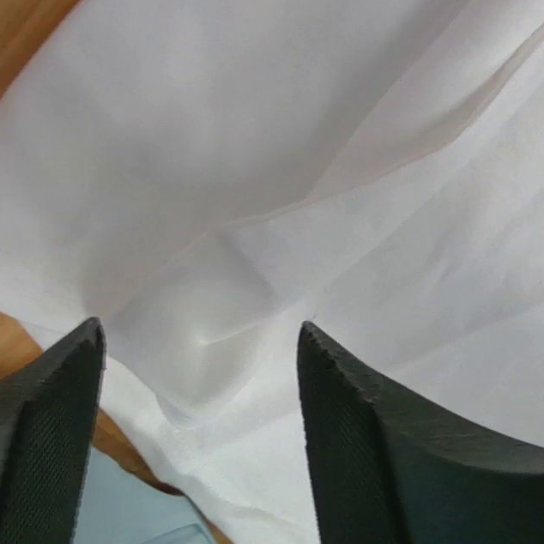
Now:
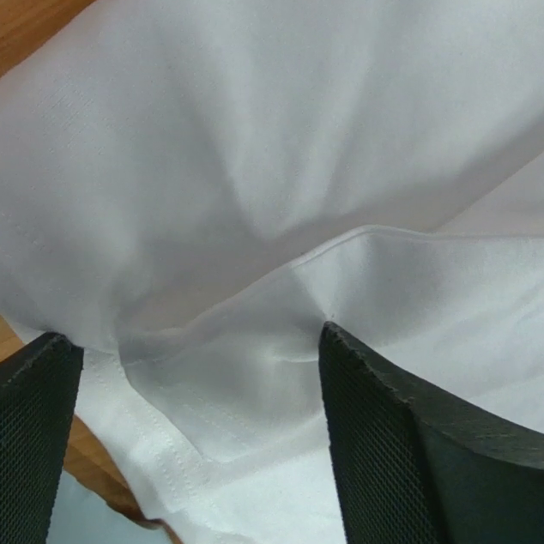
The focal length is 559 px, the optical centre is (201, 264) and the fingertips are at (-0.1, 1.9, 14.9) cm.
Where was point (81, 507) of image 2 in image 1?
[108, 479]
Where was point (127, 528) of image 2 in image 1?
[152, 497]
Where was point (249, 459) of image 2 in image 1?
[236, 428]
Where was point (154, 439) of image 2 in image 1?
[152, 412]
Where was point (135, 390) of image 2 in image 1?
[126, 370]
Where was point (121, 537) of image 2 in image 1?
[149, 506]
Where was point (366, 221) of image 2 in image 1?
[245, 199]
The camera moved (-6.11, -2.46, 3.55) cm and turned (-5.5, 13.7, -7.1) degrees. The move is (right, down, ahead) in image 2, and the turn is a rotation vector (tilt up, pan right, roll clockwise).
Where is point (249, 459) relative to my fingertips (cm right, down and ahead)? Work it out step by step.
Same point in image 1: (236, 428)
Lens distortion: small
Without the rotation = (236, 428) rotated by (5.5, -13.7, 7.1) degrees = (85, 368)
Shift in x = 85 - 249 = -164 px
Pixels from centre = 85 - 201 = -116 px
Depth = (focal length * move right - pixels from centre * move ahead) / shift = (559 * (-6.11) - (-116) * 3.55) / (-164) = (-3415.49 - (-411.8)) / (-164) = -3003.69 / (-164) = 18.3 cm
Right of the camera = (x - centre x) * depth / focal length = (249 - 201) * 18.3 / 559 = 1.6 cm
Down from the camera = (y - centre y) * depth / focal length = (459 - 264) * 18.3 / 559 = 6.4 cm
From the fingertips = (right, down, depth) - fingertips = (1.6, 6.4, 18.3) - (-0.1, 1.9, 14.9) = (1.7, 4.5, 3.4) cm
Between the fingers? no
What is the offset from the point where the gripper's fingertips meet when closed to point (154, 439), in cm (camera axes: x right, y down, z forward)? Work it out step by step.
Same point in image 1: (152, 412)
Lens distortion: small
Without the rotation = (152, 412) rotated by (5.5, -13.7, 7.1) degrees = (-1, 346)
Shift in x = -1 - 154 = -155 px
Pixels from centre = -1 - 201 = -202 px
Depth = (focal length * move right - pixels from centre * move ahead) / shift = (559 * (-6.11) - (-202) * 3.55) / (-155) = (-3415.49 - (-717.1)) / (-155) = -2698.39 / (-155) = 17.4 cm
Right of the camera = (x - centre x) * depth / focal length = (154 - 201) * 17.4 / 559 = -1.5 cm
Down from the camera = (y - centre y) * depth / focal length = (439 - 264) * 17.4 / 559 = 5.4 cm
From the fingertips = (right, down, depth) - fingertips = (-1.5, 5.4, 17.4) - (-0.1, 1.9, 14.9) = (-1.4, 3.5, 2.5) cm
Between the fingers? no
